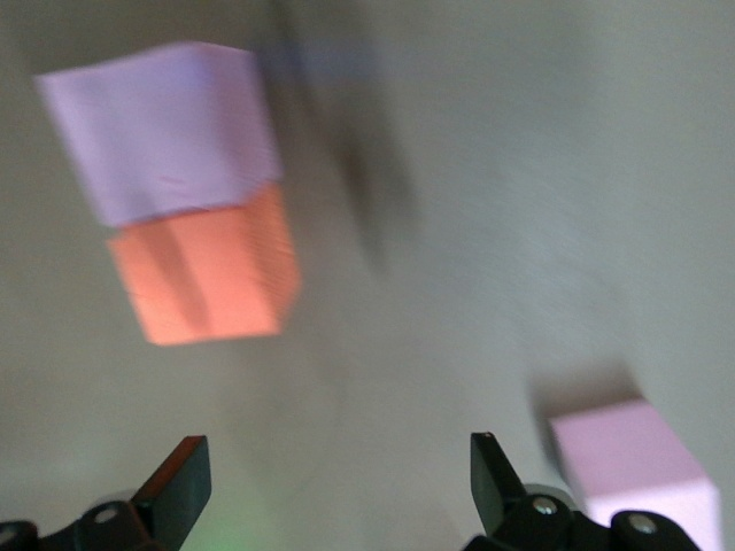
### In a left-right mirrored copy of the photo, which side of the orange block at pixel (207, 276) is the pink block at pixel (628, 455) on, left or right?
left

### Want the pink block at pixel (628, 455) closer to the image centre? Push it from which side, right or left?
right

